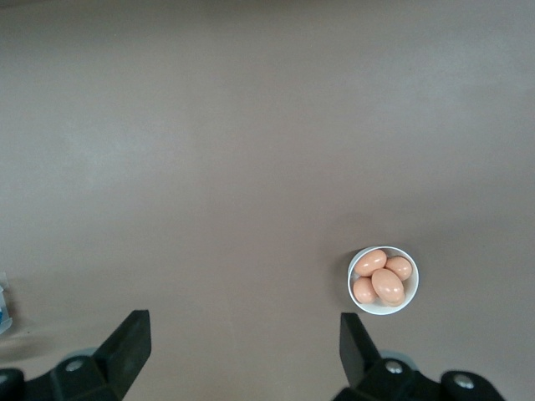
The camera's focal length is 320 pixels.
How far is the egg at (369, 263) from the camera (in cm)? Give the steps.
True size ≈ 5.7 cm
Edges: (356, 272), (385, 253)
Apparent size = √((385 − 356)² + (272 − 253)²) = 35 px
Distance from the camera = focal length × true size ÷ apparent size = 320 × 5.7 ÷ 35 = 52.1 cm
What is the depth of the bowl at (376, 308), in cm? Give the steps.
True size ≈ 11.5 cm
Edges: (348, 280), (418, 280)
Apparent size = 418 − 348 = 70 px
Distance from the camera = focal length × true size ÷ apparent size = 320 × 11.5 ÷ 70 = 52.6 cm
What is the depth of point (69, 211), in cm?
55.8
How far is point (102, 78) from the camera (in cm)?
53.1
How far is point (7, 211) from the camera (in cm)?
55.6
